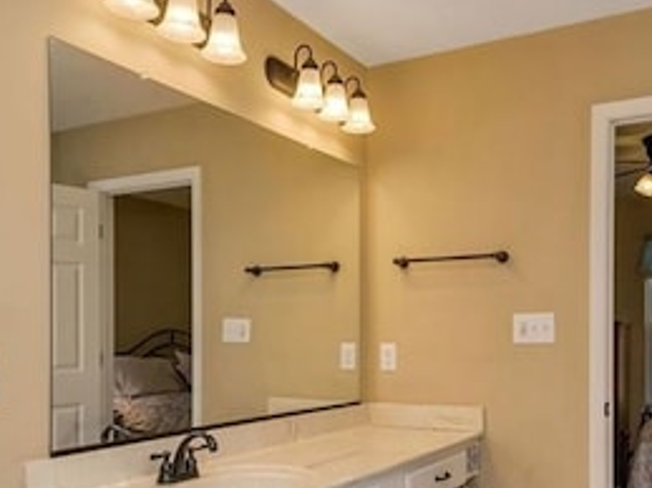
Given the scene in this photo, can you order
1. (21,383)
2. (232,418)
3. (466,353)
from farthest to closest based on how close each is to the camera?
(466,353) > (232,418) > (21,383)

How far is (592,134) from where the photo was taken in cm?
275

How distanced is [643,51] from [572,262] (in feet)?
2.63

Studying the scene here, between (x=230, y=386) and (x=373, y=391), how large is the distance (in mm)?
904

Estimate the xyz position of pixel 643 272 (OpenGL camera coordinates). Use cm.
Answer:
(277, -27, -628)

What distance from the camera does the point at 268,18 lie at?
2.68 m

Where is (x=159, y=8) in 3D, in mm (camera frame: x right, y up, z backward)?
(-458, 645, -2142)

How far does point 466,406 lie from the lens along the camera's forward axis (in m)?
2.90

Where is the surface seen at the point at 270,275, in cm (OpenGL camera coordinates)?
(-20, -12, -268)

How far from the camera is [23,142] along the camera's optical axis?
1782mm

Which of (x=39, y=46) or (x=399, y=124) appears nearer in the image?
(x=39, y=46)

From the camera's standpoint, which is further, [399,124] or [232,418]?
[399,124]

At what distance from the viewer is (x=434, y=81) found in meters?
3.13

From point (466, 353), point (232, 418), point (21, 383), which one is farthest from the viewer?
point (466, 353)

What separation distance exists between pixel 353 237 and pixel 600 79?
3.76ft

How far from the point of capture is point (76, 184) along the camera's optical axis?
6.32 ft

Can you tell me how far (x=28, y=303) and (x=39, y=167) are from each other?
0.33 meters

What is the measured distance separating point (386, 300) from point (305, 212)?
1.84 feet

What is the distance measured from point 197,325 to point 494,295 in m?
1.22

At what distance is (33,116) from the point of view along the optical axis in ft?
5.93

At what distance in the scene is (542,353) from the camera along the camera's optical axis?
2766 mm

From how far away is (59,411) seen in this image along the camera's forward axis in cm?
179
